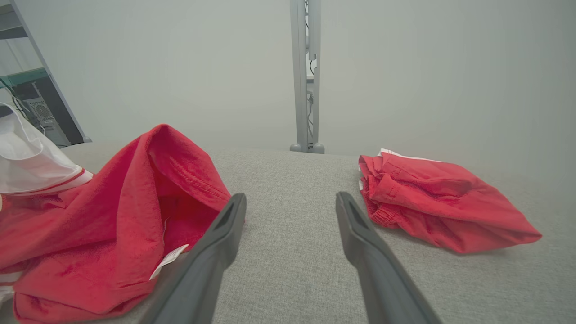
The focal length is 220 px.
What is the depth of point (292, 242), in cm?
23.0
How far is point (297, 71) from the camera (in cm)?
63.2
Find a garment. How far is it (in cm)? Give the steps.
Position in the image: (113, 211)
Opposite edges: (89, 180), (142, 299)
Size in pixels = sqrt((142 - 89)**2 + (299 - 180)**2) = 130 px
Actual size ~ 11.0 cm
Depth = focal length * actual size / size in pixels = 220 * 11.0 / 130 = 18.6 cm
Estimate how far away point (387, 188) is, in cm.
21.3
